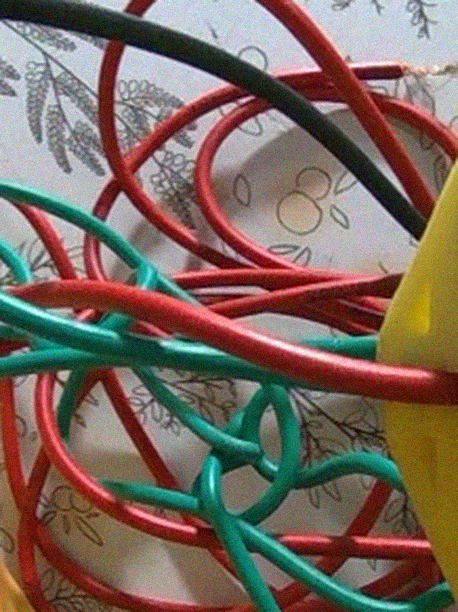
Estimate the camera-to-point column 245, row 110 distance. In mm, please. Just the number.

164

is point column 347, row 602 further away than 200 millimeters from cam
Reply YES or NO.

NO

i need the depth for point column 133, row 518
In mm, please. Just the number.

140

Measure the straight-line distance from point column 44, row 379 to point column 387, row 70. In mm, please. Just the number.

87

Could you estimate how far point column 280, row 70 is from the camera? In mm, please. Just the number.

168

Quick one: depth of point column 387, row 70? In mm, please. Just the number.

165

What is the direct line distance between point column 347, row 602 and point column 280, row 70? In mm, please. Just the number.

101

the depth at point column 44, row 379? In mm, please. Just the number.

154

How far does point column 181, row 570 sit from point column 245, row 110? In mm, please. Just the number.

90

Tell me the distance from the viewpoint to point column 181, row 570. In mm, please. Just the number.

155

